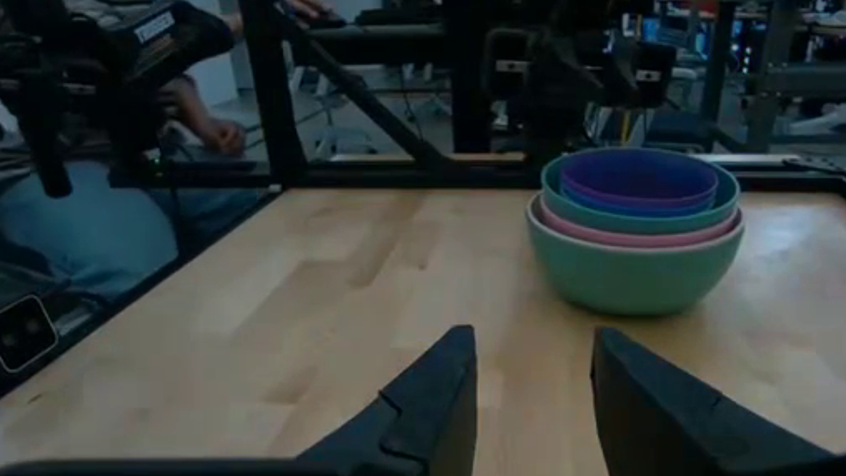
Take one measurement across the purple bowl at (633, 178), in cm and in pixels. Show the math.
Physical size ≈ 12.3 cm
Edge pixels: (561, 171), (717, 186)
Size in the image = √((717 − 561)² + (186 − 171)²) = 157 px
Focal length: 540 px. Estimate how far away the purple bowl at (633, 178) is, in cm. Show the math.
Depth = focal length × physical size ÷ size in the image = 540 × 12.3 ÷ 157 = 42.3 cm
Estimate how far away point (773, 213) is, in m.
0.613
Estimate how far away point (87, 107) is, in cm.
74.1
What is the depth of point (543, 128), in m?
0.694
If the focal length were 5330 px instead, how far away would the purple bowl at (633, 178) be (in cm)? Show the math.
Depth = focal length × physical size ÷ size in the image = 5330 × 12.3 ÷ 157 = 417.6 cm
